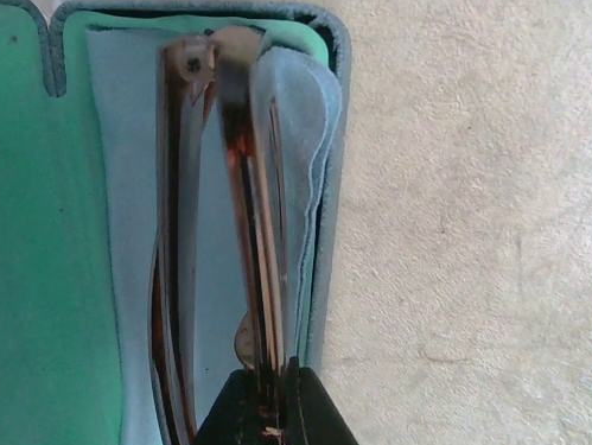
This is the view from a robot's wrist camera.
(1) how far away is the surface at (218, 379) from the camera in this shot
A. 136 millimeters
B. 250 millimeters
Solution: A
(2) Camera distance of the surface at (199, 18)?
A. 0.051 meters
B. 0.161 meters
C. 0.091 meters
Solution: C
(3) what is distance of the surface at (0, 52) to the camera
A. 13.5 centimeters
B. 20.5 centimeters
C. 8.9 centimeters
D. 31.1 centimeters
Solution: C
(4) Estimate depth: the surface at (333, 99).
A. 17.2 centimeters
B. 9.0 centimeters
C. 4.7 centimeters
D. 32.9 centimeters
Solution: B
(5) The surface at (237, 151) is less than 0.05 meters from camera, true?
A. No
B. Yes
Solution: A
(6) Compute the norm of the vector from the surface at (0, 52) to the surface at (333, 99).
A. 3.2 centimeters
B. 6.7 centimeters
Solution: B
